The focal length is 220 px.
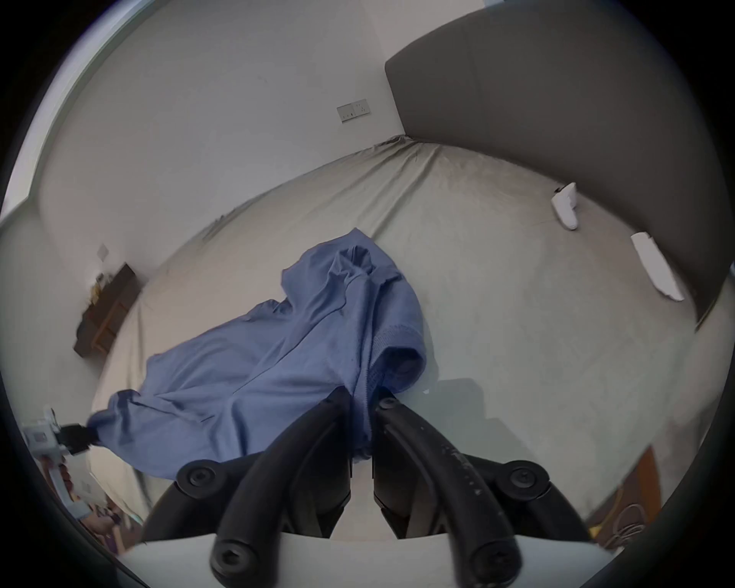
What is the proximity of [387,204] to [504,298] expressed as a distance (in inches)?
13.67

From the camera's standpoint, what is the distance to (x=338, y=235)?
445mm

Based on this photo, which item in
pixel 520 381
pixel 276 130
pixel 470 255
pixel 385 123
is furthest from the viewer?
pixel 385 123

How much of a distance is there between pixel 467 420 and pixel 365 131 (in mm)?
1371

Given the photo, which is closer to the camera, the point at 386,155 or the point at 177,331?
the point at 177,331

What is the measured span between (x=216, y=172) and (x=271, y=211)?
0.663 metres

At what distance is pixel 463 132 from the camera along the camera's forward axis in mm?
598

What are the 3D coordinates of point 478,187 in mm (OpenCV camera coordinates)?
(259, -251, 426)

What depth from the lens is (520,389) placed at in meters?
0.161

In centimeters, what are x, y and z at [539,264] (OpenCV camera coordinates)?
(24.2, -4.3, 24.2)

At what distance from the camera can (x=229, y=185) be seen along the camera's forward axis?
1022mm

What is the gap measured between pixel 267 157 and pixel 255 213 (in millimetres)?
442

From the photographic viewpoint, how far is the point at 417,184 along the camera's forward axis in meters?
0.512

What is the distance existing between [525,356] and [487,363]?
0.043 m

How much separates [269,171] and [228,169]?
0.843 ft

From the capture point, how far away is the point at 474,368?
0.193 meters

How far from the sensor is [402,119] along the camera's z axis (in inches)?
37.99

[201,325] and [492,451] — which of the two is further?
[201,325]

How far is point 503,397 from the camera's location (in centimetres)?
16.4

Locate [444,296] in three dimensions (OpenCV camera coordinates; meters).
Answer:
(0.096, 0.003, 0.262)

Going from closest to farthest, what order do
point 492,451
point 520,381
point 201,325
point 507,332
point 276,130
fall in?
1. point 492,451
2. point 520,381
3. point 507,332
4. point 201,325
5. point 276,130

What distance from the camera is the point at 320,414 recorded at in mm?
79

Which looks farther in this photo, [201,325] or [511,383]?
[201,325]
